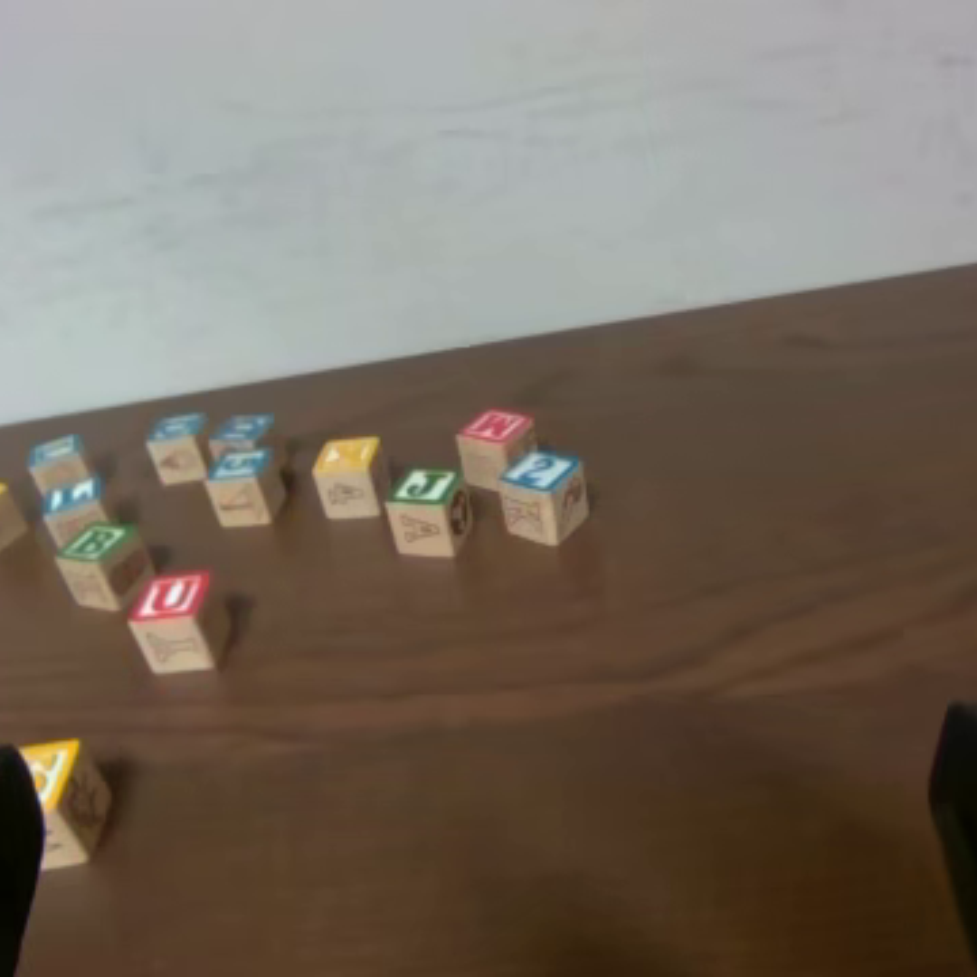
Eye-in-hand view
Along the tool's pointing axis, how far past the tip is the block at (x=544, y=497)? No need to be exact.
28 centimeters
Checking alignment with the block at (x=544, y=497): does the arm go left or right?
Right
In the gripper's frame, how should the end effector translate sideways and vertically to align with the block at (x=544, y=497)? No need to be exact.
4 centimeters right and 10 centimeters down
